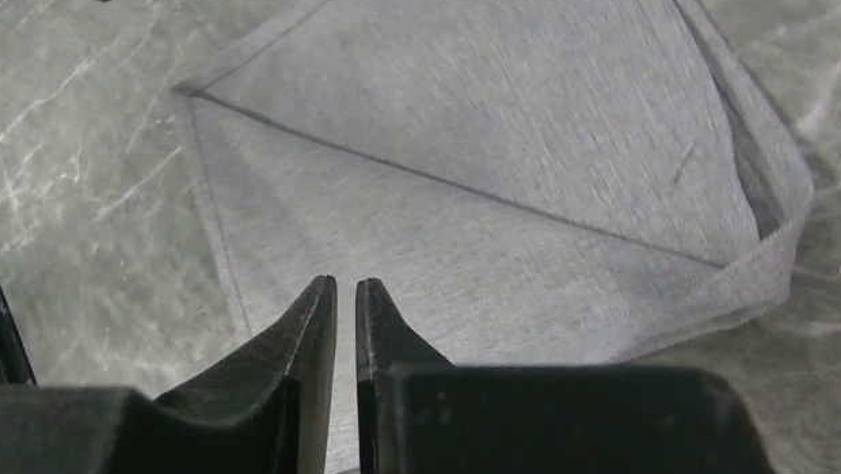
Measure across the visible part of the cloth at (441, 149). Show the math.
Actual span ≈ 28.2 cm
Opposite edges: (204, 219), (738, 62)
Span in pixels = √((738 − 204)² + (219 − 62)²) = 557 px
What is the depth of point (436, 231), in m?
0.270
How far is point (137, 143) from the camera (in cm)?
41.1
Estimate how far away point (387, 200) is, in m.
0.285
